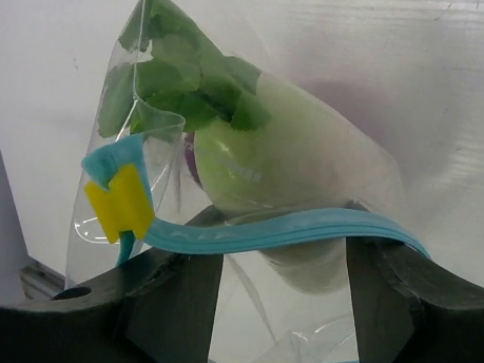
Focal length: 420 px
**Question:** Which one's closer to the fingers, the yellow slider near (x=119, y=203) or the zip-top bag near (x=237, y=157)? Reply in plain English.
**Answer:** That would be the zip-top bag.

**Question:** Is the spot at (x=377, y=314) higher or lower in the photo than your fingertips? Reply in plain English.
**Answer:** The spot at (x=377, y=314) is lower in the photo.

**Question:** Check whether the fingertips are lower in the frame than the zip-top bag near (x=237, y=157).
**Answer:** Yes.

